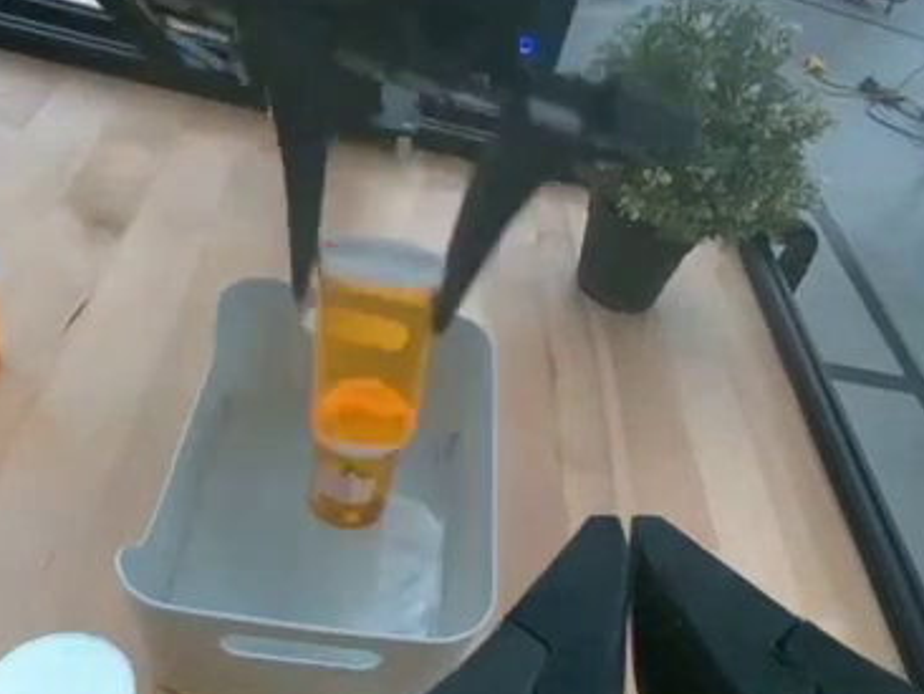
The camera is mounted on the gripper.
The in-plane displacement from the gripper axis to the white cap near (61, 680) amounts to 16.3 cm left and 10.8 cm down.
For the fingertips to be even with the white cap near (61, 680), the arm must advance 11.8 cm.
